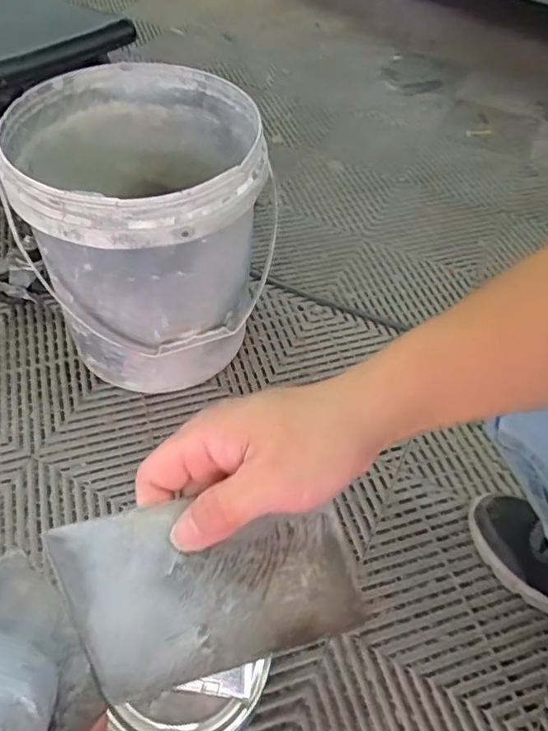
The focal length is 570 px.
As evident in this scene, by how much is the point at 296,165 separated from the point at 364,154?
0.493ft

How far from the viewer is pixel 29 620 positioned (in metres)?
0.236

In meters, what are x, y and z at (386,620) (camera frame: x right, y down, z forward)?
(0.117, 0.265, 0.613)

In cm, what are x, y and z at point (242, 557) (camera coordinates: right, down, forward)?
(-1.5, 8.7, 26.4)

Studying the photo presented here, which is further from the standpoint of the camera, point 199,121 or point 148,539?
point 199,121

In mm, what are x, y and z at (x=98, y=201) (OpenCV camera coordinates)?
(-159, -149, 505)

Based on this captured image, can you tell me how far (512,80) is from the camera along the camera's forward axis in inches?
53.85

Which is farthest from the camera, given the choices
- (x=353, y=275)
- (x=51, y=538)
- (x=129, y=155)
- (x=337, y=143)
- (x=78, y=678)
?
(x=337, y=143)

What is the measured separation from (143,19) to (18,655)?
1657 millimetres

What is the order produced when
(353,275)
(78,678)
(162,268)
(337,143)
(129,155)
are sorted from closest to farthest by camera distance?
1. (78,678)
2. (162,268)
3. (129,155)
4. (353,275)
5. (337,143)

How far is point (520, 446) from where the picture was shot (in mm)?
403

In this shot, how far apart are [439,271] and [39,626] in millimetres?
842

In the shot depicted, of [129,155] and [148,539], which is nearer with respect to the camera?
[148,539]

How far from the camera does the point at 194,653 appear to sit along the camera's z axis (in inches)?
9.55

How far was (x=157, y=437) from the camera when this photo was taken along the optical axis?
73.3cm

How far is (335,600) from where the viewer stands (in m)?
0.257

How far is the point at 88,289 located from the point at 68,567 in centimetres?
41.4

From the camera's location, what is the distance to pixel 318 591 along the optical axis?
258 millimetres

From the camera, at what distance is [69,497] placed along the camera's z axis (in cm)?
67.8

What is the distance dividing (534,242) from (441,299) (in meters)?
0.245

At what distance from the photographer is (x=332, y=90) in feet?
4.277

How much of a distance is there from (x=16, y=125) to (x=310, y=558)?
0.573 metres

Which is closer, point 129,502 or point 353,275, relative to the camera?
point 129,502
